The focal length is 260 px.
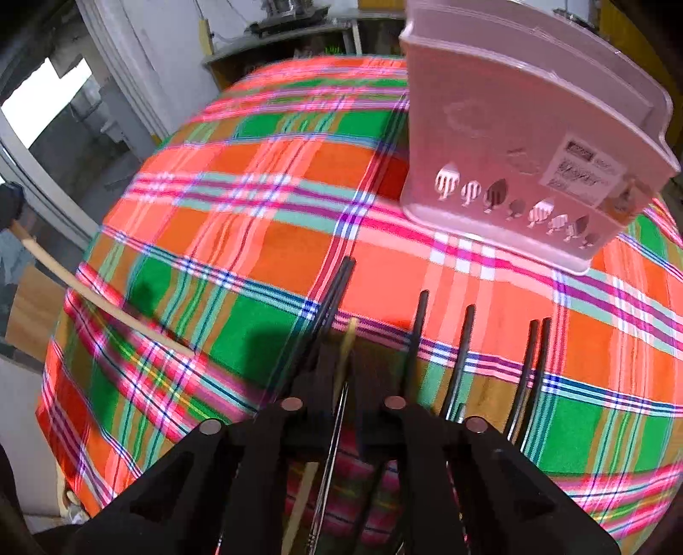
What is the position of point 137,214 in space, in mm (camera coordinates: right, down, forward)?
(-219, -78, 214)

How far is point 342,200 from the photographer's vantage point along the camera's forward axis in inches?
6.53

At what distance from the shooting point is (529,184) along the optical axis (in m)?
0.095

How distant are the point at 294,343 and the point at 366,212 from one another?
0.090 metres

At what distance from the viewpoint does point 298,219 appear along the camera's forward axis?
165mm

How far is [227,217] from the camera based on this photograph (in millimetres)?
177

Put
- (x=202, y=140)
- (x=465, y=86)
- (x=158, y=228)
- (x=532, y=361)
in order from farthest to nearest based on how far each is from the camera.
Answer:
1. (x=202, y=140)
2. (x=158, y=228)
3. (x=532, y=361)
4. (x=465, y=86)

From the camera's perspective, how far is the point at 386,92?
213mm

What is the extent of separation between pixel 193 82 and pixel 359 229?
136.5cm

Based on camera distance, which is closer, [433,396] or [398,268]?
[433,396]

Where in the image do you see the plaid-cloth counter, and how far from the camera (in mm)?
(256,205), 177 mm

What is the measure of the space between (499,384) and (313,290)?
4.40 inches

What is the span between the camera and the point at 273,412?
0.240 feet

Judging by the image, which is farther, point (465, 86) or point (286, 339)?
point (286, 339)

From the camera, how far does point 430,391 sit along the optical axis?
0.113 meters

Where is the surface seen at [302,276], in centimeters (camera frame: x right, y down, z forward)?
(-2.1, -0.6, 14.9)

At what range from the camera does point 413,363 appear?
4.73 inches

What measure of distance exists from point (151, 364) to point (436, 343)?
0.590ft
